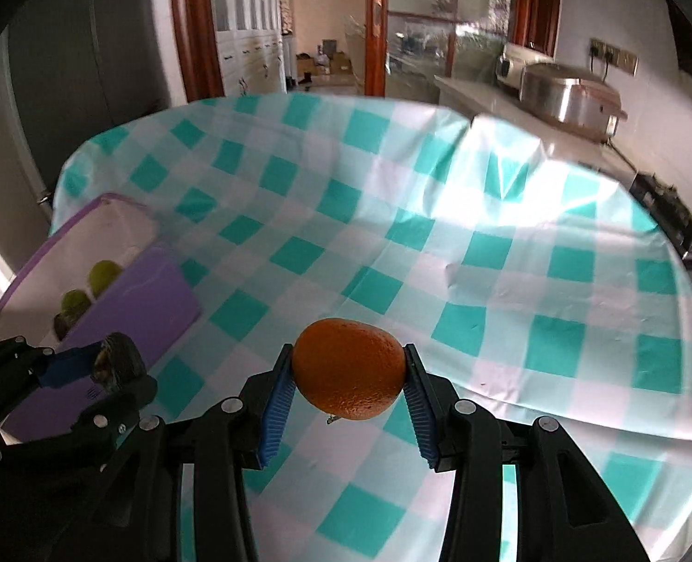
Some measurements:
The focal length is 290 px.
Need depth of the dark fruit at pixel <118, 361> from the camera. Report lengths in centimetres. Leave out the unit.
11.1
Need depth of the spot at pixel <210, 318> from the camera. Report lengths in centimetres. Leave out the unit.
30.4
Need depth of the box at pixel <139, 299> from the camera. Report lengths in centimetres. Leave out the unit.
21.8
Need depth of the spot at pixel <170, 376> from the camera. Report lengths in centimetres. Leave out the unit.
25.4
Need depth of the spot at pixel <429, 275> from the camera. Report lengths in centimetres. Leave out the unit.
34.3
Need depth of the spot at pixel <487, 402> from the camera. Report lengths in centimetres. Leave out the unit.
23.6
